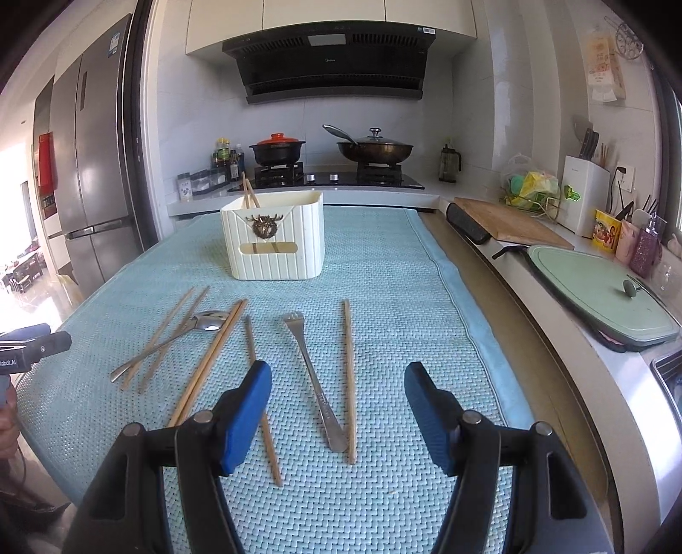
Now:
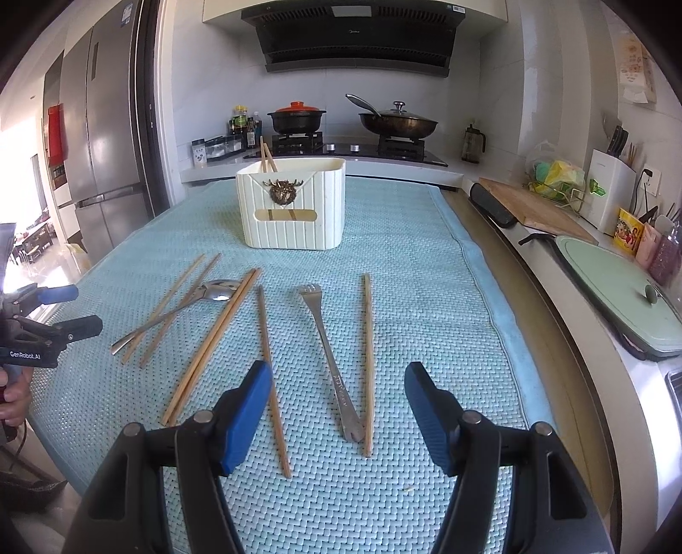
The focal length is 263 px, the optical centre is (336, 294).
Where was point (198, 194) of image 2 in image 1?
[185, 228]
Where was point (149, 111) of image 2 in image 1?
[136, 144]
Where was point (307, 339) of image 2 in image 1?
[292, 362]
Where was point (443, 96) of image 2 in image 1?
[418, 118]
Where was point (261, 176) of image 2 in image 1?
[244, 212]
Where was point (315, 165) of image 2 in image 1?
[293, 200]
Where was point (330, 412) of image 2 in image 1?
[316, 426]
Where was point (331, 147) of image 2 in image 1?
[311, 178]
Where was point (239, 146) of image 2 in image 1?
[223, 179]
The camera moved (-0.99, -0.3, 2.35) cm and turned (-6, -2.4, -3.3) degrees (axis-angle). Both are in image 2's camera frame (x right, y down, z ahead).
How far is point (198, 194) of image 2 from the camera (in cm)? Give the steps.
Match in image 1: (185, 228)
Lens distortion: too large to triangulate
Estimated depth ≈ 69.5 cm
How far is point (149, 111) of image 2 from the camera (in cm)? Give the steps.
Match in image 1: (136, 144)
Lens distortion: too large to triangulate
Estimated depth ≈ 58.1 cm
